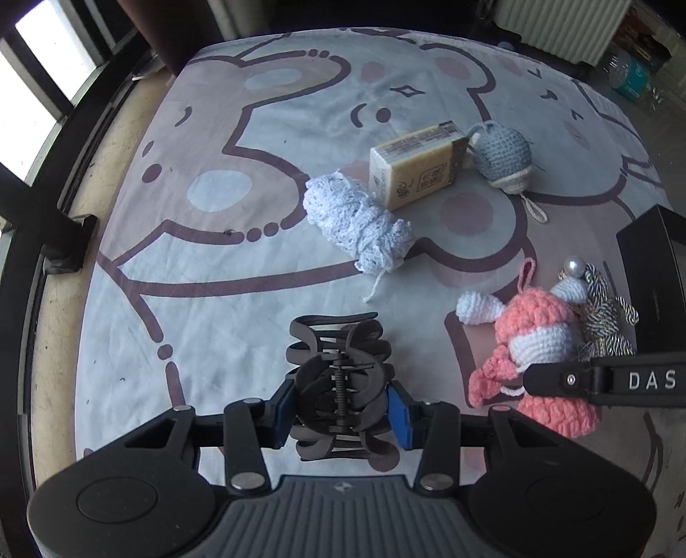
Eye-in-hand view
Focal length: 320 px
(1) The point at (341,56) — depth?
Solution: Somewhere near 29.5 centimeters.
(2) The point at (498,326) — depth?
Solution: Somewhere near 19.5 centimeters.
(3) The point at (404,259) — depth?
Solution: Somewhere near 23.0 centimeters.
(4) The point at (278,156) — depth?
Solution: Somewhere near 25.8 centimeters.
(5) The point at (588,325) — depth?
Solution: Somewhere near 19.5 centimeters.
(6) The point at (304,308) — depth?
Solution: Somewhere near 22.4 centimeters.
